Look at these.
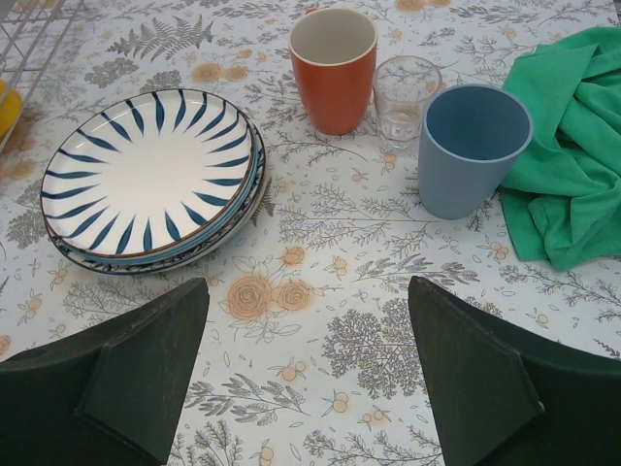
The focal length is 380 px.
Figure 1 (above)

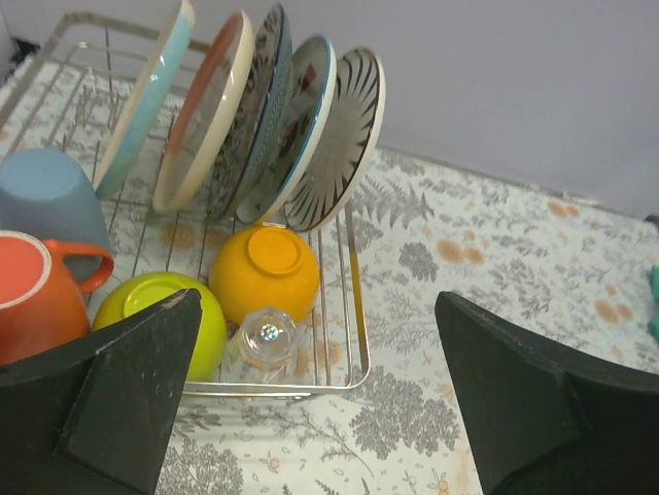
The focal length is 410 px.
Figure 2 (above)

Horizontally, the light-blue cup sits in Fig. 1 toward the right.
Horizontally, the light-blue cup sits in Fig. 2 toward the left.
